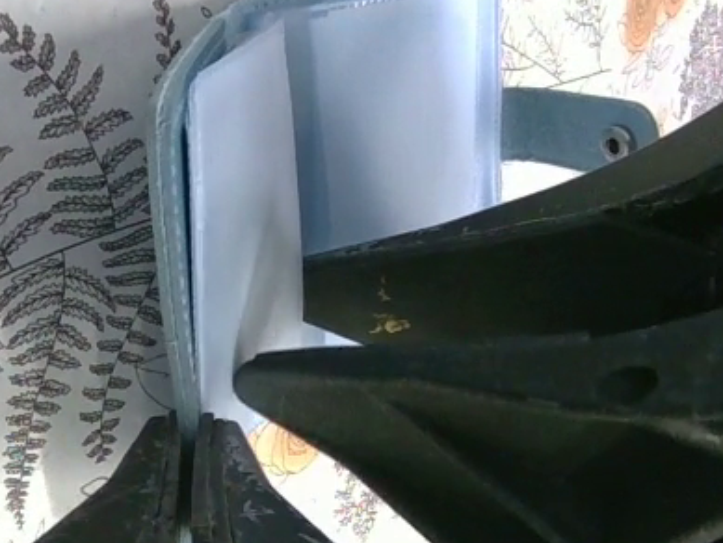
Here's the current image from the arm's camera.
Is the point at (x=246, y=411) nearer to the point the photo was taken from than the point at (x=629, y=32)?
yes
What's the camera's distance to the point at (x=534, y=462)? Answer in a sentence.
It's about 14.9 centimeters away.
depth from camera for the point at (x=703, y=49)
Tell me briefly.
Roughly 46.3 centimeters from the viewpoint.
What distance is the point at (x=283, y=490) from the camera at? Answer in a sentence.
The depth is 22.6 centimeters.
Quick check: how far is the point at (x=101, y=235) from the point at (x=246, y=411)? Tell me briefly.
Roughly 4.7 centimeters.
